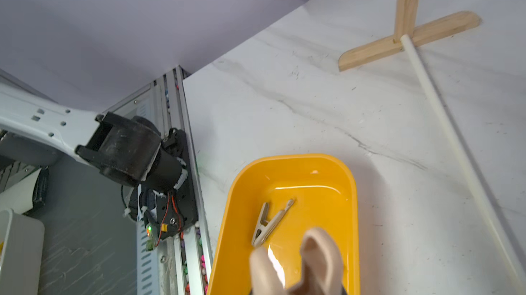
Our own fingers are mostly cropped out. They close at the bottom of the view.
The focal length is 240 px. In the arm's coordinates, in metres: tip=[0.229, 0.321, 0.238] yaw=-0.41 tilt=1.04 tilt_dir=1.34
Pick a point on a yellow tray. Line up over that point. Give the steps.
Yellow tray: at (288, 158)
Where the gripper would land: (296, 290)
Error right in the picture ≈ -0.056 m
Error up in the picture ≈ 0.152 m
Picture right, in the arm's axes = (cos(yaw), sin(yaw)) = (cos(-0.41), sin(-0.41)) = (0.917, -0.399)
Picture up, in the arm's axes = (-sin(yaw), cos(yaw)) = (0.399, 0.917)
Move = error right * picture right + error up * picture up = -0.056 * (0.917, -0.399) + 0.152 * (0.399, 0.917) = (0.009, 0.162) m
Target = tip + move = (0.229, 0.321) + (0.009, 0.162) = (0.238, 0.483) m
Distance to move = sqrt(0.009^2 + 0.162^2) = 0.162 m
Lined up before the move (within 0.02 m)? 0.162 >= 0.02, so no
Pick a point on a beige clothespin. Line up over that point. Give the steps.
Beige clothespin: at (301, 286)
Where the gripper would land: (296, 290)
Error right in the picture ≈ 0.004 m
Error up in the picture ≈ 0.001 m
Picture right, in the arm's axes = (cos(yaw), sin(yaw)) = (cos(-0.41), sin(-0.41)) = (0.917, -0.399)
Picture up, in the arm's axes = (-sin(yaw), cos(yaw)) = (0.399, 0.917)
Move = error right * picture right + error up * picture up = 0.004 * (0.917, -0.399) + 0.001 * (0.399, 0.917) = (0.004, -0.001) m
Target = tip + move = (0.229, 0.321) + (0.004, -0.001) = (0.233, 0.320) m
Distance to move = sqrt(0.004^2 + (-0.001)^2) = 0.004 m
Lined up before the move (within 0.02 m)? 0.004 < 0.02, so yes
